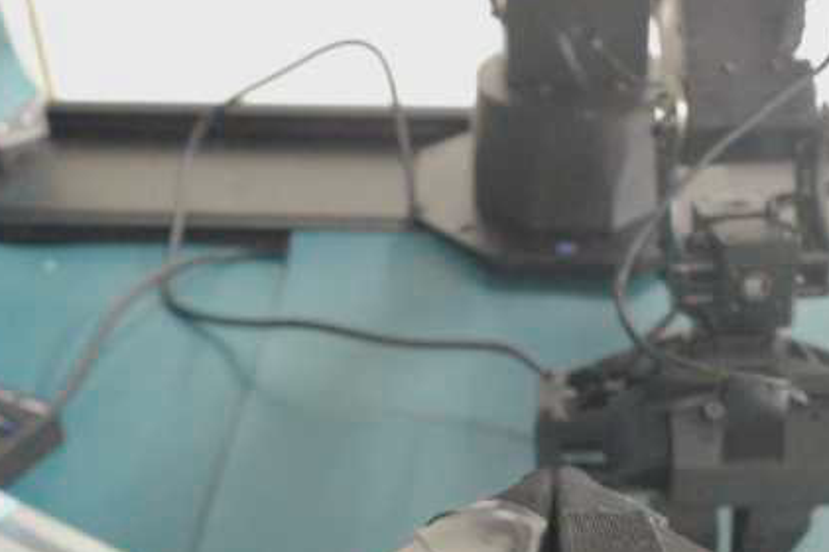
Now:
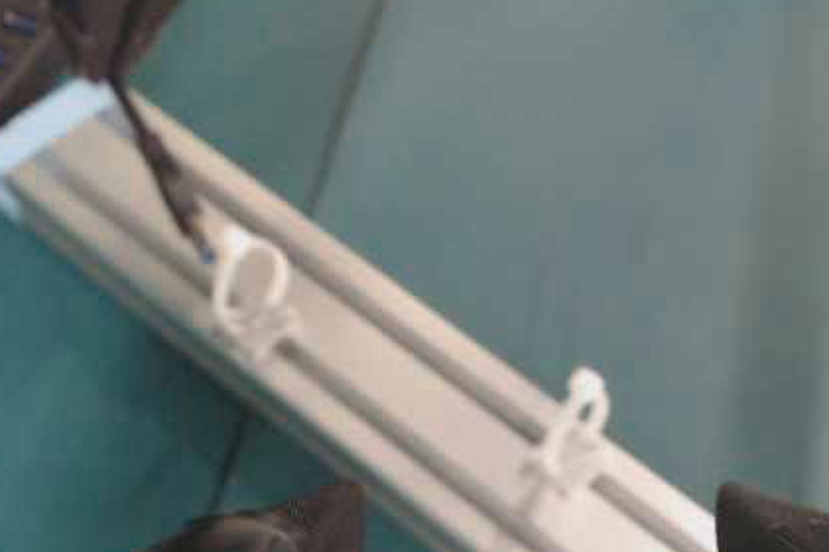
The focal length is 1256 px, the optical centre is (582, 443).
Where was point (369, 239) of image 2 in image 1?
out of view
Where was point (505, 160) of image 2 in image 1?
[350, 518]
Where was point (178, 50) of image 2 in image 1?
[59, 471]
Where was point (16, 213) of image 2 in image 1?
out of view
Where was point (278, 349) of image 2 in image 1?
out of view
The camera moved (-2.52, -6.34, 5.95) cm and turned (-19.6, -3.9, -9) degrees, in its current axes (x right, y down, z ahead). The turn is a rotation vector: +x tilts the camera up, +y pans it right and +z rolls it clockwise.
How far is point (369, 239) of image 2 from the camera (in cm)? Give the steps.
In image 1: out of view, so can't triangulate
Depth by eye ~ 47.8 cm
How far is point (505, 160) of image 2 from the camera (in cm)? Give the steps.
In image 1: (350, 518)
Lens distortion: small
With the camera's turn undone = (350, 518) rotated by (19.6, 3.9, 9) degrees = (455, 49)
Disparity in y = 49 - 160 = -111 px
Pixels from centre = 49 - 443 = -394 px
Depth = (focal length * move down - pixels from centre * move ahead) / disparity = (1256 * (-6.34) - (-394) * 5.95) / (-111) = (-7963.04 - (-2344.3)) / (-111) = -5618.74 / (-111) = 50.6 cm
